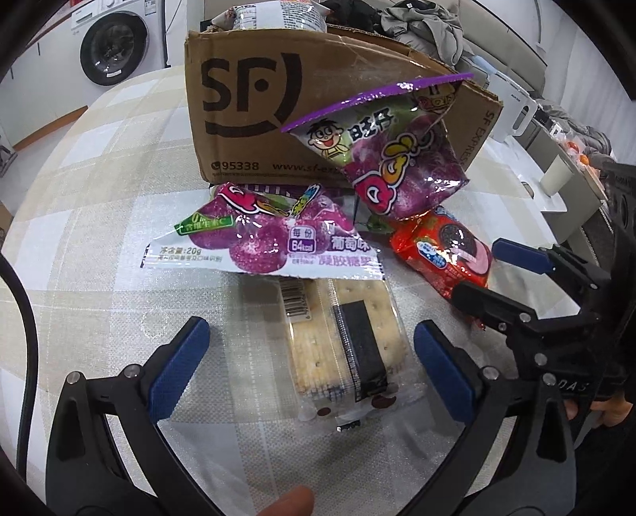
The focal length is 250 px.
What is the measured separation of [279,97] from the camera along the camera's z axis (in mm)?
110

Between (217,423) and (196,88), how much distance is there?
0.168m

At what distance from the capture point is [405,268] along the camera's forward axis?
0.152m

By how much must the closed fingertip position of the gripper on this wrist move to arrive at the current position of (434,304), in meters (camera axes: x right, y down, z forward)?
(0.079, 0.000, 0.010)

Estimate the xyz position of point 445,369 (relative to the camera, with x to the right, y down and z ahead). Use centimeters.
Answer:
(5.1, 4.5, 7.4)

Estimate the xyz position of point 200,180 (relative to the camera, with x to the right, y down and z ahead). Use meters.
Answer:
(-0.088, -0.056, 0.174)

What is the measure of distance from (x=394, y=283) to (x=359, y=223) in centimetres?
4.6

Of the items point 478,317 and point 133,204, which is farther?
point 133,204

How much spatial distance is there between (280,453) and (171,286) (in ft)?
0.346

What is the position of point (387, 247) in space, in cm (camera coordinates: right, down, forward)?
(5.1, -0.2, 15.9)

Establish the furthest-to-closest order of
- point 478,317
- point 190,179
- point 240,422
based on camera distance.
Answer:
point 190,179
point 478,317
point 240,422

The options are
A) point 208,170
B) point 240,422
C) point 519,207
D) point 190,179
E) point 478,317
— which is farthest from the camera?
point 519,207

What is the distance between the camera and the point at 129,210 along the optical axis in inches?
5.75

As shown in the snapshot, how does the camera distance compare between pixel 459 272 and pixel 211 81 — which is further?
pixel 459 272

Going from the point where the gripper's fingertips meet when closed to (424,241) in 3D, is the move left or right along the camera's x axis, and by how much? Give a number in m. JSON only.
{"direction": "right", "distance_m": 0.071}

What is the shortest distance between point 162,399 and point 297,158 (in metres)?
0.145

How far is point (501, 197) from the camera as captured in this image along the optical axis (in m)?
0.228

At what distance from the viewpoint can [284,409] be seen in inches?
3.81

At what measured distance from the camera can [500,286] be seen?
0.512 feet

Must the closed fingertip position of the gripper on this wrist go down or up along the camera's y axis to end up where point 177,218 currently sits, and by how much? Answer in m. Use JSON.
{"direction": "up", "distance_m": 0.057}

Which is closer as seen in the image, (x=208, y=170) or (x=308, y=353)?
(x=308, y=353)

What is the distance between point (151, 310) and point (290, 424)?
94 mm

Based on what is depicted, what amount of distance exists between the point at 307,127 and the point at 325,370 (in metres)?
0.114

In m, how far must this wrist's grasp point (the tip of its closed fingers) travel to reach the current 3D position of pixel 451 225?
0.111

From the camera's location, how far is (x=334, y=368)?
0.321 ft

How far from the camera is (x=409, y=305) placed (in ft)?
0.451

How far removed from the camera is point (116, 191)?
0.507ft
